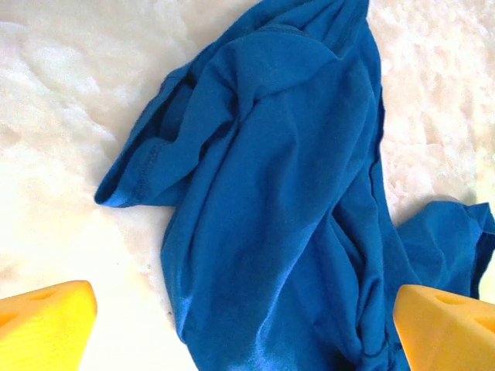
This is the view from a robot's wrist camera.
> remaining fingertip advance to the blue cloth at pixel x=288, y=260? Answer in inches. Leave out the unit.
3.3
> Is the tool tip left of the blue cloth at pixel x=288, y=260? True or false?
True.
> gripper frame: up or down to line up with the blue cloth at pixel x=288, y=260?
down
